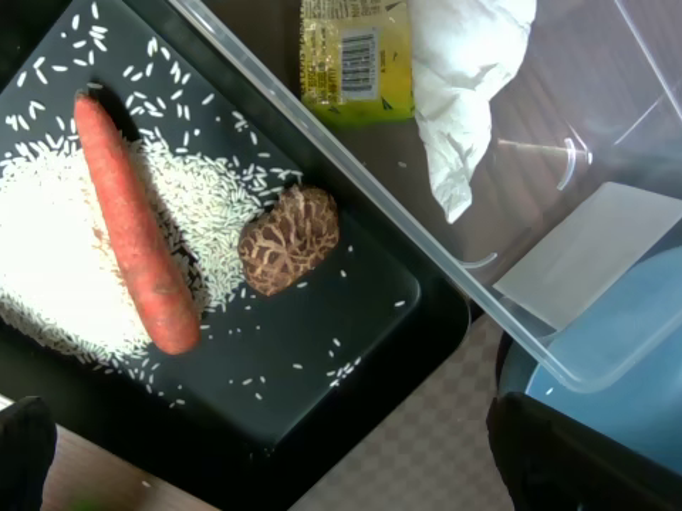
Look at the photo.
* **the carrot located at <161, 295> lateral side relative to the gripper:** Left
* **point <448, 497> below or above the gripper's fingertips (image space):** Below
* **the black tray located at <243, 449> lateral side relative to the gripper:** Left
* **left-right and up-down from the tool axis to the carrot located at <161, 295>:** 5.5 cm left and 4.7 cm down
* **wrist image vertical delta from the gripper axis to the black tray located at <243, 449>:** 17.9 cm down
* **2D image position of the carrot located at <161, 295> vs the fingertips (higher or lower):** Higher
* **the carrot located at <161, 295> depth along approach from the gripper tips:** 12.6 cm
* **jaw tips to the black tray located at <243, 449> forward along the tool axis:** 14.9 cm
